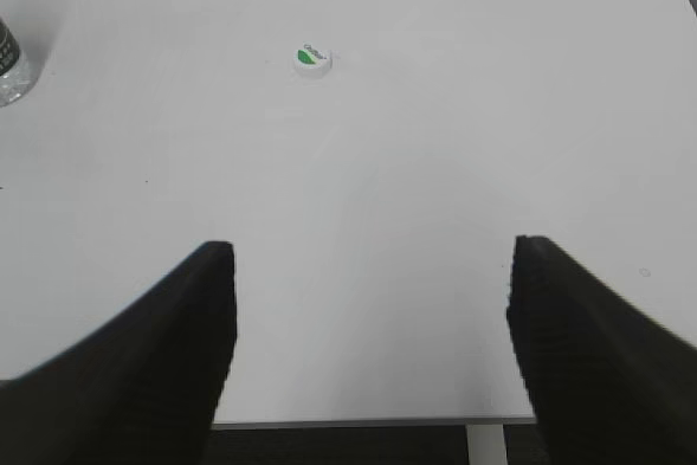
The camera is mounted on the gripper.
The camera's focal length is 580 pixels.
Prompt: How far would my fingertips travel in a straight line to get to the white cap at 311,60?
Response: About 14.3 in

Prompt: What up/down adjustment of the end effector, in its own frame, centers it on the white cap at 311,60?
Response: Down by 1.8 in

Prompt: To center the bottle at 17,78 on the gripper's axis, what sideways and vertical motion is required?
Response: Left by 10.4 in, then down by 2.1 in

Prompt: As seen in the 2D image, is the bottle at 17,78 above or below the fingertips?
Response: Above

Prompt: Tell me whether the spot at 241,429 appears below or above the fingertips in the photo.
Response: Below

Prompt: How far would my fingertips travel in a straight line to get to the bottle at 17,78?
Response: About 17.0 in

